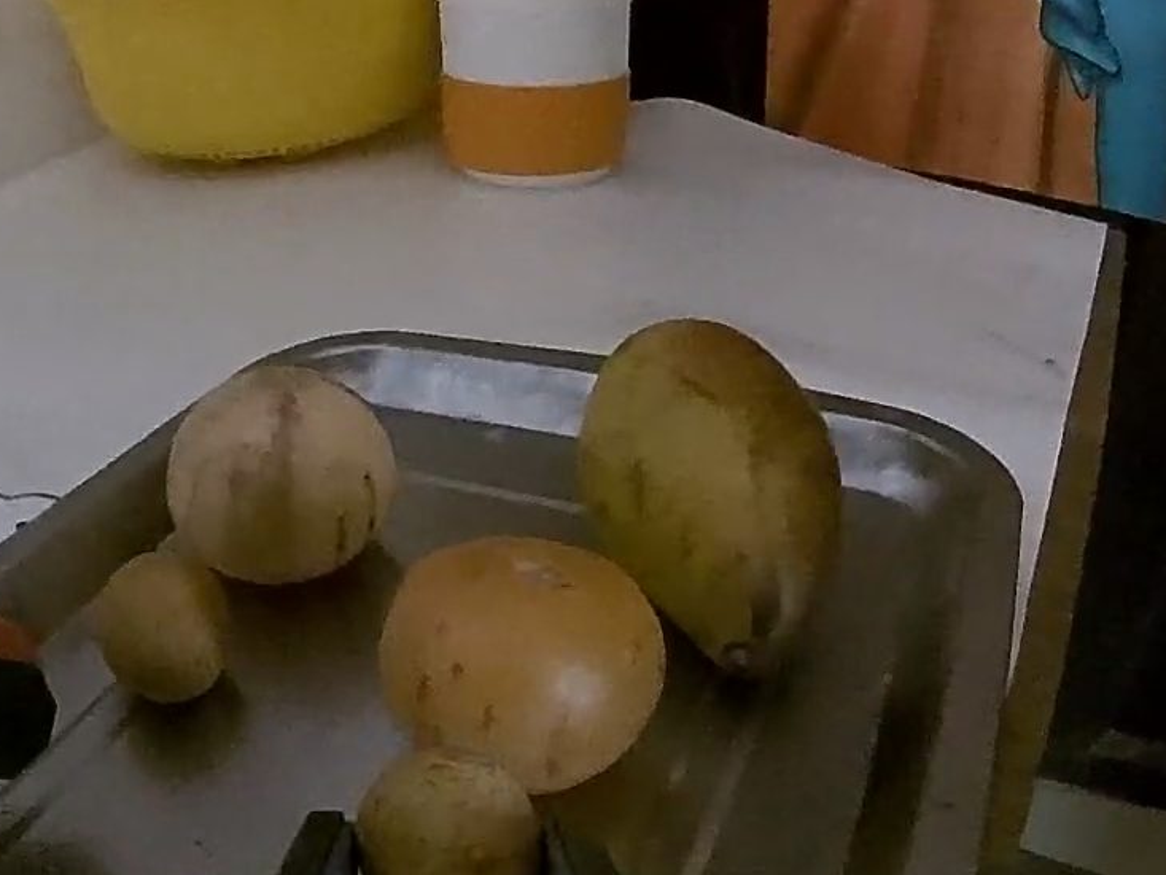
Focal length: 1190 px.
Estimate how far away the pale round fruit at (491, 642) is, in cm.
19.0
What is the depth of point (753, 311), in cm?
37.2
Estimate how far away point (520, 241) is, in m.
0.428
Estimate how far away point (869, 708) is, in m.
0.213
